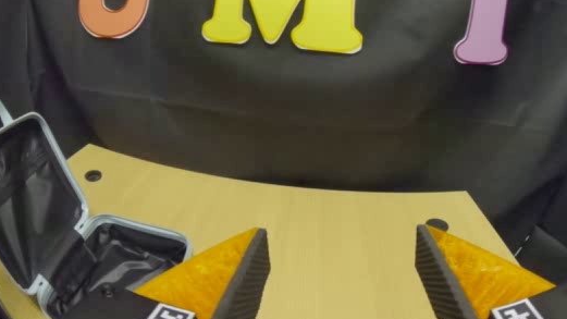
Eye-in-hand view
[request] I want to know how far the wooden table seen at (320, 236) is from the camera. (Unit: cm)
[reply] Around 67.1 cm
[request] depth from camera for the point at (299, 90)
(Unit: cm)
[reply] Around 70.0 cm
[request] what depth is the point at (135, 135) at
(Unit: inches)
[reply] Around 34.2 in
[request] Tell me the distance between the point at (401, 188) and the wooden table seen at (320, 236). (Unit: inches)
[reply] Around 11.0 in
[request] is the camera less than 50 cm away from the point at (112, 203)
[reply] No
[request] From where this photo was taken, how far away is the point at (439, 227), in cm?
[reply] Around 68.0 cm
